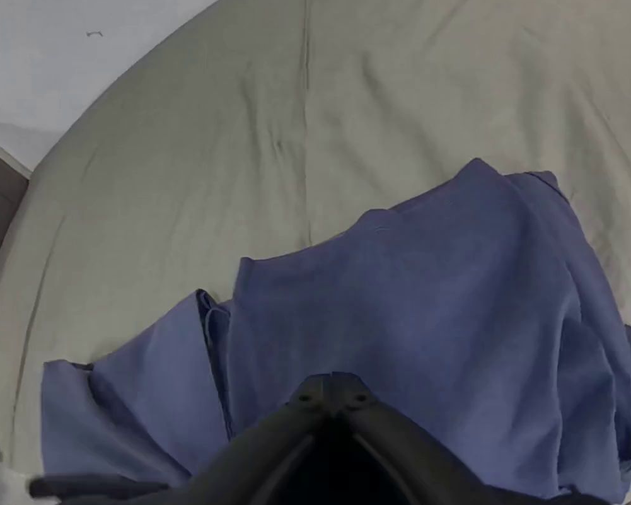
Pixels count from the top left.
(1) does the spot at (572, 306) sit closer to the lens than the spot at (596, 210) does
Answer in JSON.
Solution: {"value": true}
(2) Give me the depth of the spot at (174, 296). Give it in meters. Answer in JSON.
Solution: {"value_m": 0.282}
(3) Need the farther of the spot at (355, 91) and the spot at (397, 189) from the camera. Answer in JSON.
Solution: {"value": "spot at (355, 91)"}
